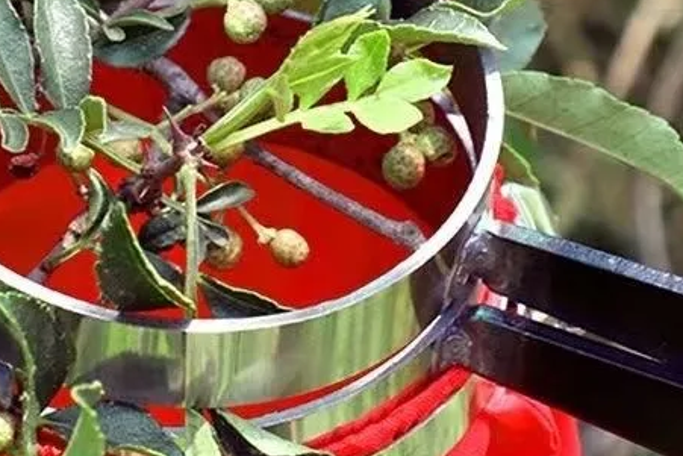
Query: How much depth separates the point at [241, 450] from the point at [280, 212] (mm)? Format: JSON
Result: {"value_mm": 61}
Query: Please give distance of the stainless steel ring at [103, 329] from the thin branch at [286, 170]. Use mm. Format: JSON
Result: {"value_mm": 41}
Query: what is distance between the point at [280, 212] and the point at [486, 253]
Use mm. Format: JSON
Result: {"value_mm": 55}
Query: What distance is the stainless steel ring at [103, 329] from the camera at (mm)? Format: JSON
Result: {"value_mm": 300}
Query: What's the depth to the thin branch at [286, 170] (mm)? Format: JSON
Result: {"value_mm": 331}
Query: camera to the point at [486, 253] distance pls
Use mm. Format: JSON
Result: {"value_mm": 320}
